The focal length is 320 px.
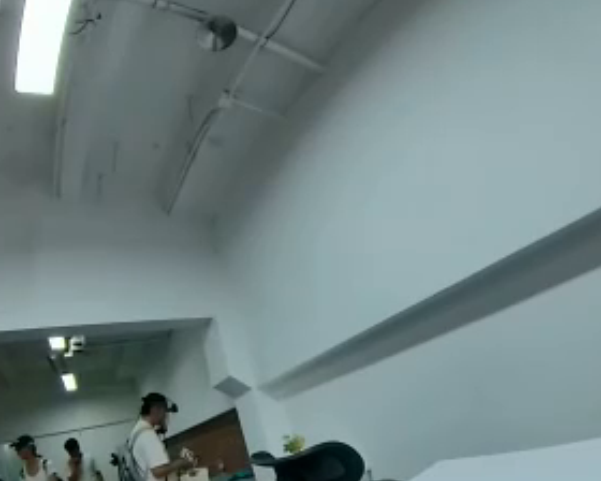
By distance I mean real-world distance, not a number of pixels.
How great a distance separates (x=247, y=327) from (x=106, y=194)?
1.643m

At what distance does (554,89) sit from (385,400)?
1593 mm

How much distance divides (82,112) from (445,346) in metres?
2.507

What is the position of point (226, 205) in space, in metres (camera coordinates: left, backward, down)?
(0.640, -2.937, -0.318)

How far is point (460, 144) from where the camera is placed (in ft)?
4.198

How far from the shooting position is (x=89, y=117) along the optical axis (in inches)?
79.66

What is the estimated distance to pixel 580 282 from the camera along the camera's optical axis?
0.924 m

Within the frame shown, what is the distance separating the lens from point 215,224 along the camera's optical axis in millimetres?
3076

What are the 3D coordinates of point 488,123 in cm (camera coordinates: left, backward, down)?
(-70.5, -119.2, -50.0)

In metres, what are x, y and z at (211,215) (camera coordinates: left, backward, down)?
(0.827, -3.135, -0.247)

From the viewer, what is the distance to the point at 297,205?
211.2 centimetres

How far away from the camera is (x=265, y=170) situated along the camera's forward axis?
8.104 feet

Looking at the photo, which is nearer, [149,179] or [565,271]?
[565,271]

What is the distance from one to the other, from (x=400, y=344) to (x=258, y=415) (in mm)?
1310

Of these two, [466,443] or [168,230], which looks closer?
[466,443]

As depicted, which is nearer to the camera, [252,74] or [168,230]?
[252,74]

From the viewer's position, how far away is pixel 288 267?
2116mm

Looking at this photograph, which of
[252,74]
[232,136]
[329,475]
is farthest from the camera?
[232,136]

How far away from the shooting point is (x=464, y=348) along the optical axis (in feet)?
4.042

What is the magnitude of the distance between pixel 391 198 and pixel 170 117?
1706 millimetres

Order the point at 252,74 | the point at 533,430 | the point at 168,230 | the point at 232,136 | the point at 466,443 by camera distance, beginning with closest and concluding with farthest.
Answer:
1. the point at 533,430
2. the point at 466,443
3. the point at 252,74
4. the point at 232,136
5. the point at 168,230

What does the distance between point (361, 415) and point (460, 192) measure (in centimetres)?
129.8

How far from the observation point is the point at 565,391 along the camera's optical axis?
33.96 inches
